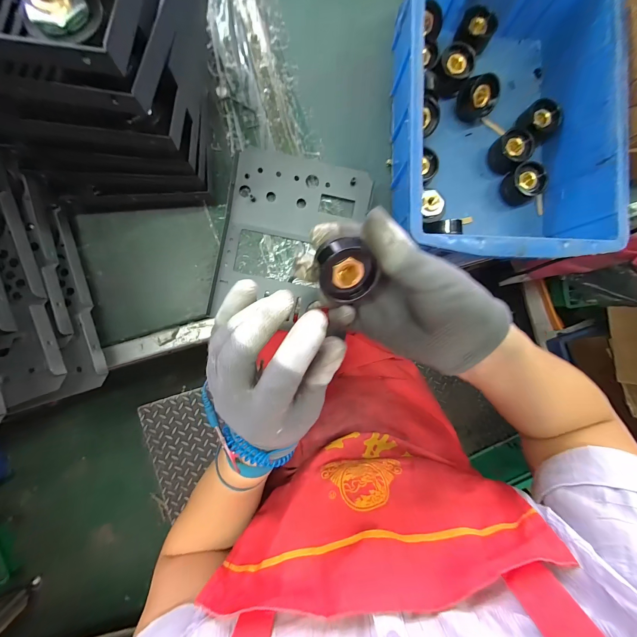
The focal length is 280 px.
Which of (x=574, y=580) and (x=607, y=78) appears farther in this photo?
(x=607, y=78)

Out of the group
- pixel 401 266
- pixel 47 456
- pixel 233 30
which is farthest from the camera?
pixel 47 456

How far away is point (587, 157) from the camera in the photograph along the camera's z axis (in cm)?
28.2

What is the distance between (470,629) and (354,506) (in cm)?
9.9

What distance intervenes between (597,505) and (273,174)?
0.400 m

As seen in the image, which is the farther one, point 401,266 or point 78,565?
point 78,565

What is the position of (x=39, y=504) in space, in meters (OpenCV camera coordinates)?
(-0.982, 0.656, 0.981)

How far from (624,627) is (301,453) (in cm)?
27.6

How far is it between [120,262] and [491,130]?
0.452 m

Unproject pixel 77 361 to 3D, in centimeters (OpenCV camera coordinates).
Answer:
(-23.6, 4.2, 27.3)

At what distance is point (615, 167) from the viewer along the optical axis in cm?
25.8

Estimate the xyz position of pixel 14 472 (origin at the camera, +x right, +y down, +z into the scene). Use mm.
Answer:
(-1052, 533, 964)

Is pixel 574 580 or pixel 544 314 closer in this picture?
pixel 574 580

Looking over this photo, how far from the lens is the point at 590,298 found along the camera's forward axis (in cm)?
95.6

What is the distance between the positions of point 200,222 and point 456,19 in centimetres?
36.2

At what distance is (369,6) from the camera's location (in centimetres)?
33.0

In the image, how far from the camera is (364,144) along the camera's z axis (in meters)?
0.319

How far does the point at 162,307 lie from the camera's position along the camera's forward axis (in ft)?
1.014

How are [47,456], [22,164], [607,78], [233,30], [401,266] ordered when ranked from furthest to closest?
[47,456] > [233,30] > [607,78] > [22,164] > [401,266]

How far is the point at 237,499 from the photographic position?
0.943 ft

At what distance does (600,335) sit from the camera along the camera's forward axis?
2.813 feet

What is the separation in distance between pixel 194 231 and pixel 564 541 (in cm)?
41.1

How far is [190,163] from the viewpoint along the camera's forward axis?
0.236 metres
